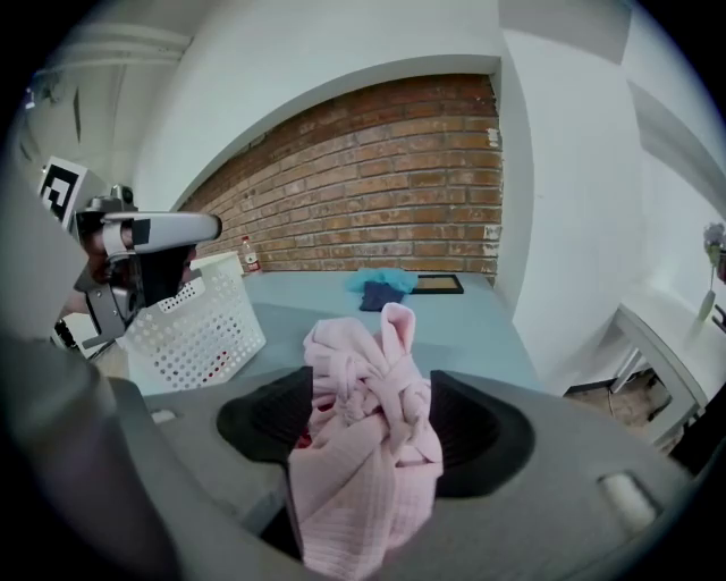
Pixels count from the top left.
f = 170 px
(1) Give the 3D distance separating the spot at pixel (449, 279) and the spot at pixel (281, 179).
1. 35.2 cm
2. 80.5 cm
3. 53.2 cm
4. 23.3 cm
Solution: 2.
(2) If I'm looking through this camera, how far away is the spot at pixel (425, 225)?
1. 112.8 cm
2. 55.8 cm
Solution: 2.
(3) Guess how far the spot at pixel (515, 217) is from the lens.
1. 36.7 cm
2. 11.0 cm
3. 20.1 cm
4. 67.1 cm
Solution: 1.
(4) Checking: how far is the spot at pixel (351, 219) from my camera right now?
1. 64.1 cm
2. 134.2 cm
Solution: 1.
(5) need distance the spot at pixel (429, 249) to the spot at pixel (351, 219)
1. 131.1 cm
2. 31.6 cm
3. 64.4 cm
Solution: 2.
